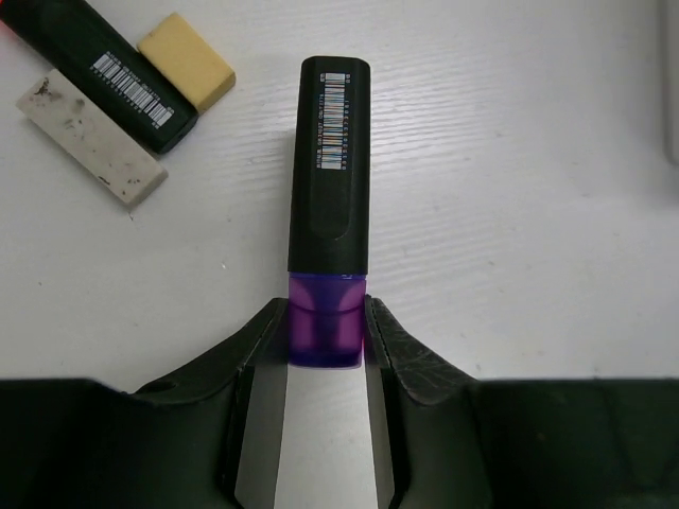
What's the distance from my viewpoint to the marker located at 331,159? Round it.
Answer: 0.14 metres
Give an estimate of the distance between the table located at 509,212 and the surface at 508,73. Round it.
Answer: 0.07 metres
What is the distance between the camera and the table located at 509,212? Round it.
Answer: 0.21 metres
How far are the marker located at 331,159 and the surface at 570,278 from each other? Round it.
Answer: 0.15 metres
